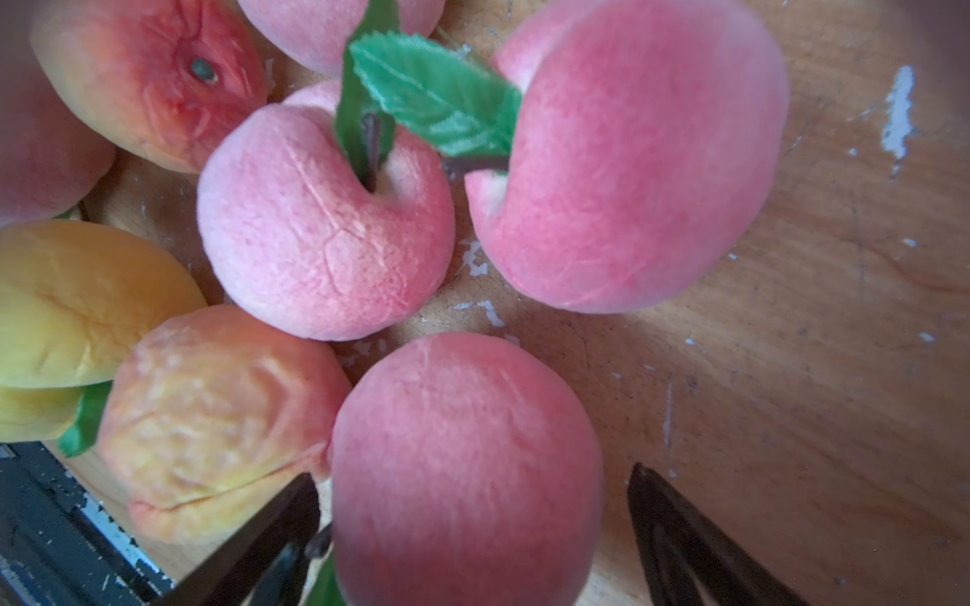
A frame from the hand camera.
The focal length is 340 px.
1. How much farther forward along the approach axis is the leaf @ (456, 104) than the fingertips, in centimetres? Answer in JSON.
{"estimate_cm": 2.5}
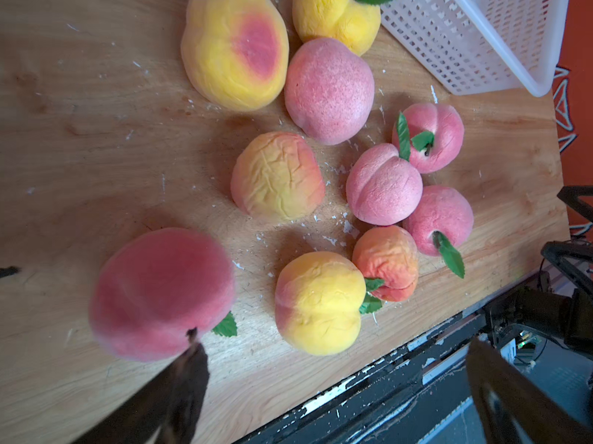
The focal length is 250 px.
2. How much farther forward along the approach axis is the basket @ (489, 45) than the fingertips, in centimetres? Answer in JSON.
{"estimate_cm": 23.5}
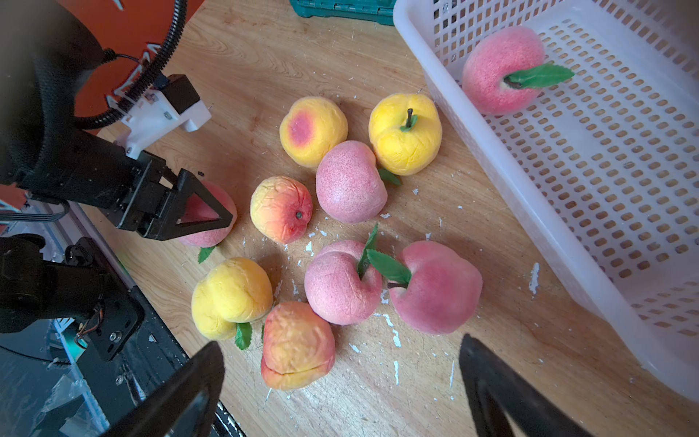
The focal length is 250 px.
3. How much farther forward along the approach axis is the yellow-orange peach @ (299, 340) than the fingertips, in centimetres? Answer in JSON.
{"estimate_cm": 8.3}
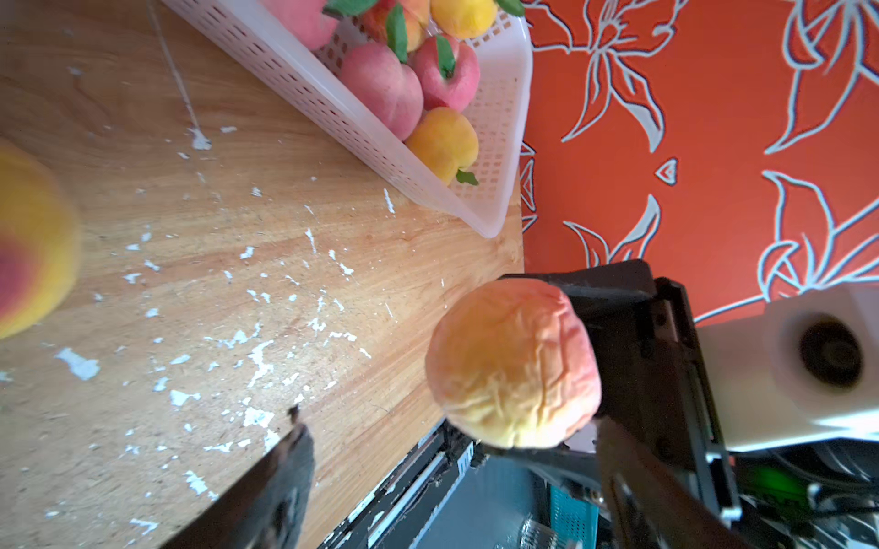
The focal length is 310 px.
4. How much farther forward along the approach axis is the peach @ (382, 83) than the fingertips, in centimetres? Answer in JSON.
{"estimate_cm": 21.5}
